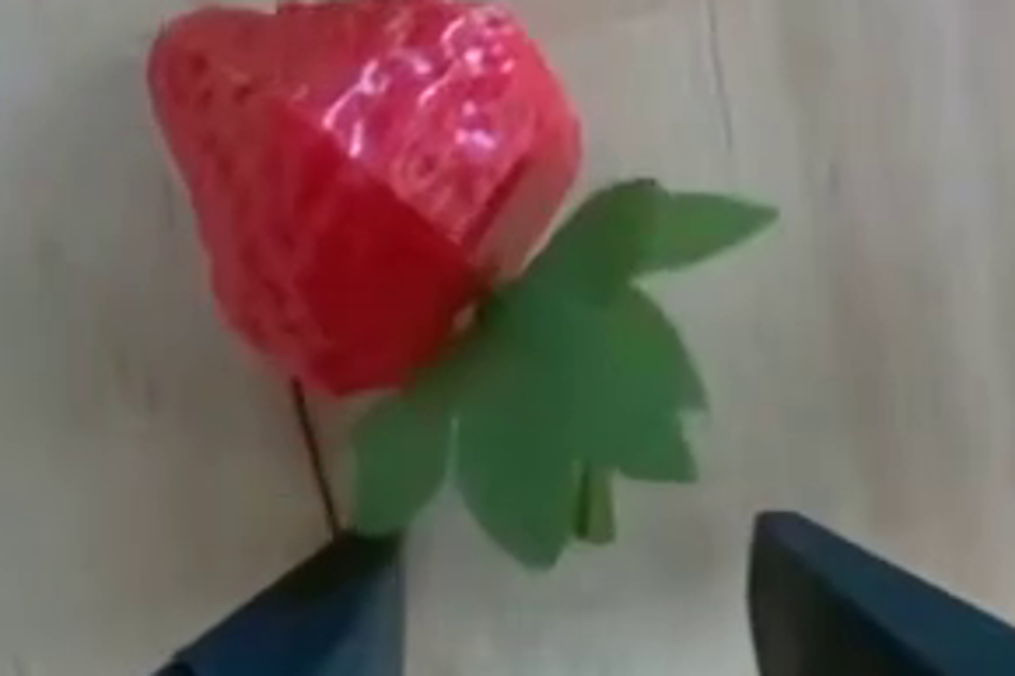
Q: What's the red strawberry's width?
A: approx. 31 millimetres
